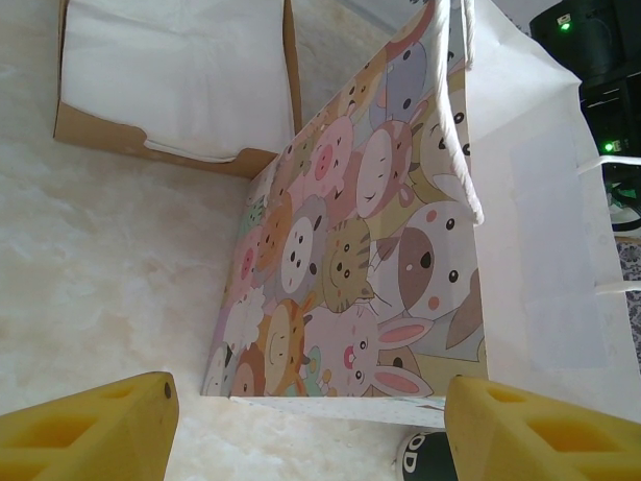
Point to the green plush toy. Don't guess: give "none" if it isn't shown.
none
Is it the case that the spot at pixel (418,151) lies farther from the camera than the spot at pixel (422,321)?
yes
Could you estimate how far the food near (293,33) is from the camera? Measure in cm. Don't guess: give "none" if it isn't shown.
none
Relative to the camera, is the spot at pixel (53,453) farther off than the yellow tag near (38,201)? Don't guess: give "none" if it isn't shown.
none
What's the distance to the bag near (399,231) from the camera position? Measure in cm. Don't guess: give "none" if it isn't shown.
18.5 centimetres
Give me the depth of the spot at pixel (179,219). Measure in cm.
36.7 centimetres
